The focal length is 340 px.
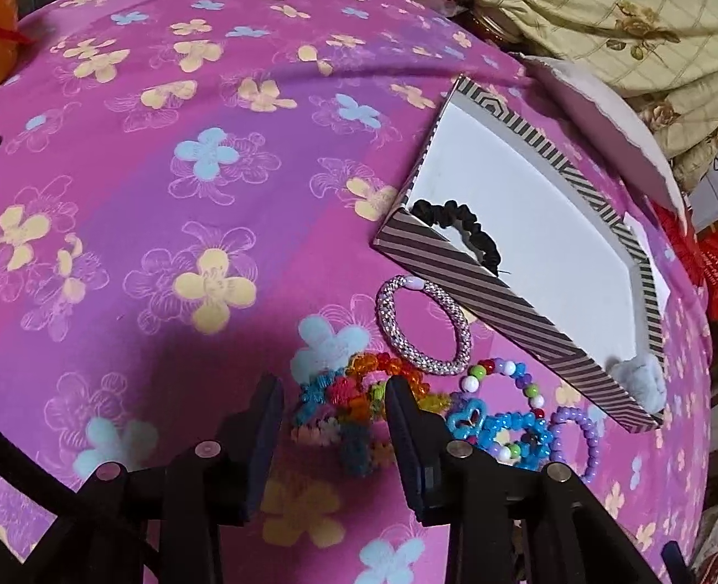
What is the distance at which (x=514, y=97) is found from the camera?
1.371 ft

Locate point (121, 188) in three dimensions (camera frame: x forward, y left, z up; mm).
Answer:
(147, 129, 58)

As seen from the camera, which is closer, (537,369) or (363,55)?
(537,369)

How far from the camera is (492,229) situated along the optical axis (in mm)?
244

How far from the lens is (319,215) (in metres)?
0.19

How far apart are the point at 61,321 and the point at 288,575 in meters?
0.16

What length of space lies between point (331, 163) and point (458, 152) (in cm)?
12.6

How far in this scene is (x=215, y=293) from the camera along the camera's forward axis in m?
0.15

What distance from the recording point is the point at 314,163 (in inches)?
7.99

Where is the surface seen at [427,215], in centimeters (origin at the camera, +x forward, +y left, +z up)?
(20.6, -4.3, 4.8)

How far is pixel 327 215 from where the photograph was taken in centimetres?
19.1

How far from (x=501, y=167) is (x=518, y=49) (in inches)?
26.19

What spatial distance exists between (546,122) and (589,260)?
266mm

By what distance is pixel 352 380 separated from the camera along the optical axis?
0.513 feet

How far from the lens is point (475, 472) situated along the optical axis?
6.8 centimetres

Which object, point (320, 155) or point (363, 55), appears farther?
point (363, 55)

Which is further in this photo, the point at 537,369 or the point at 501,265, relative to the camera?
the point at 501,265

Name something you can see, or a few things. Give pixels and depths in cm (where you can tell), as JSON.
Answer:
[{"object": "black scrunchie", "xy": [462, 228], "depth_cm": 22.9}, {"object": "multicoloured bead bracelet", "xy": [357, 402]}, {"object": "silver-pink bracelet", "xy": [421, 324]}, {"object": "striped box", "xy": [451, 264], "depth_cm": 17.7}]
